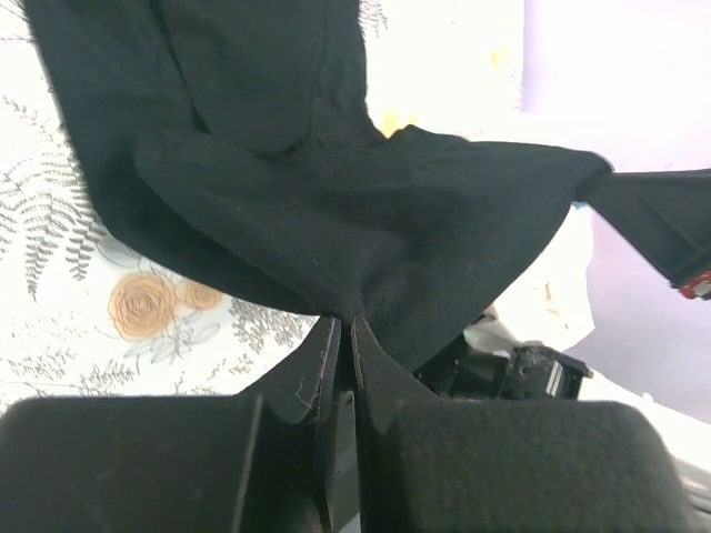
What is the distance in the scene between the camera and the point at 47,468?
0.031m

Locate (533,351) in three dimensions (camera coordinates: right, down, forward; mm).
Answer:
(214, 92, 496)

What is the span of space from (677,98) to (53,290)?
753 mm

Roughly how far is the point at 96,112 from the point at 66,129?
0.67 inches

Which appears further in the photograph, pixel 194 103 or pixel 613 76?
pixel 613 76

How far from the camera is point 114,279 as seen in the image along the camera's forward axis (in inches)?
9.56

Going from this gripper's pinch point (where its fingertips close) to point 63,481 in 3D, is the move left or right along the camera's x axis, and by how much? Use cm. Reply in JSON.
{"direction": "left", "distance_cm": 1.9}

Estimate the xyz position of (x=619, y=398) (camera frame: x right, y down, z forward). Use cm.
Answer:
(29.5, 13.8, 46.6)

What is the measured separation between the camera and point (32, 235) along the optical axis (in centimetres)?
21.2

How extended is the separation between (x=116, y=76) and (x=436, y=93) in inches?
14.11

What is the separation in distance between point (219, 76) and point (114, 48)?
62mm

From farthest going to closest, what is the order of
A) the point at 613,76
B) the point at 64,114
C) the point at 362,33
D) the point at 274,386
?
the point at 613,76 → the point at 362,33 → the point at 64,114 → the point at 274,386

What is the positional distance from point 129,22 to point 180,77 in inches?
1.43

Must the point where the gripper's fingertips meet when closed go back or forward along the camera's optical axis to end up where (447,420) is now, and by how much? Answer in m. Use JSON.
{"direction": "back", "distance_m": 0.115}

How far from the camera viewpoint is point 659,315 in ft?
2.272

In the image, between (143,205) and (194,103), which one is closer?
(143,205)

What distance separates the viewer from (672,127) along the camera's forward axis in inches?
23.75

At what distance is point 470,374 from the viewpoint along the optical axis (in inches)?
20.88

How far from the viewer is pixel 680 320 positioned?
0.679 m

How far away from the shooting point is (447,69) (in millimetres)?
506

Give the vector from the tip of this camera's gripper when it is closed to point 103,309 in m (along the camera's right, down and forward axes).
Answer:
(-0.133, 0.003, 0.090)

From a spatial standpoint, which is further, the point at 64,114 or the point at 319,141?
the point at 319,141

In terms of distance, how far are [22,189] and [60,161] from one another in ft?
0.074

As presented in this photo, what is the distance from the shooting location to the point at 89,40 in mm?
221

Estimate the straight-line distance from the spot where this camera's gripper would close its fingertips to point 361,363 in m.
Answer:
0.052

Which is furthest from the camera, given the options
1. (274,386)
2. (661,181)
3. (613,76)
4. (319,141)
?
(613,76)

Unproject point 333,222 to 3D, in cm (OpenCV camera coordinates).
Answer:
(-0.7, -2.7, 24.2)
